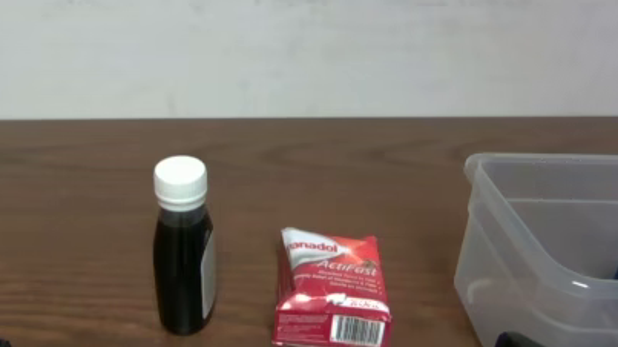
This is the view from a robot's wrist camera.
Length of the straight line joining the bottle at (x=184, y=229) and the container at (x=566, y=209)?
9.3 inches
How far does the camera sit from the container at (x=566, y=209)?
12.1 inches
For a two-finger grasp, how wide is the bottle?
1.4 inches
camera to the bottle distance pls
11.2 inches
